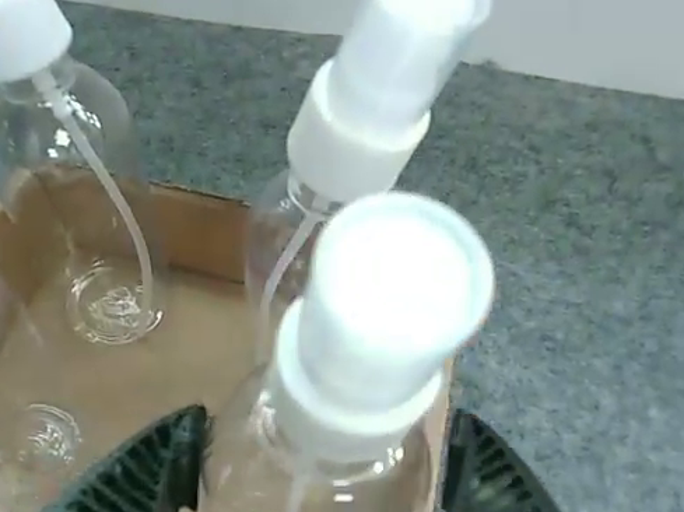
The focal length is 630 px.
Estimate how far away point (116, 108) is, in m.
0.163
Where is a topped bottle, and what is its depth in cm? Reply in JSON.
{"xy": [361, 121], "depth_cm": 10.6}
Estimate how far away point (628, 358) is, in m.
0.221
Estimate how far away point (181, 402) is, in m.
0.210
